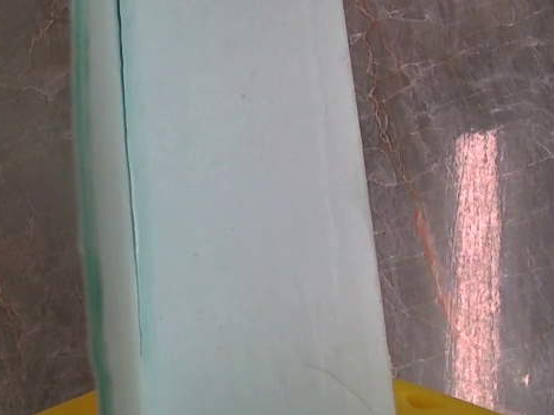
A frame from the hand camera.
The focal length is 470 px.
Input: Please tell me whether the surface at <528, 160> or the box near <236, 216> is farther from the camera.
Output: The surface at <528, 160>.
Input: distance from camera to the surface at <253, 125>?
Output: 7 centimeters.
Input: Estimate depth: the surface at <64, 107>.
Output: 18 centimeters.
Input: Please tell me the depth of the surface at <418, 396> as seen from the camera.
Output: 8 centimeters.
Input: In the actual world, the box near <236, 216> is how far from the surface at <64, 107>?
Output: 14 centimeters.
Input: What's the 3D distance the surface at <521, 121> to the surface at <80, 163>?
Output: 18 centimeters.
